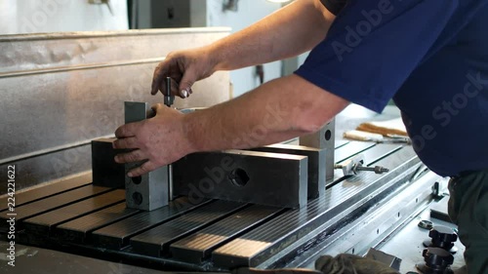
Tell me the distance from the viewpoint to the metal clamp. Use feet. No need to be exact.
That's 6 ft.

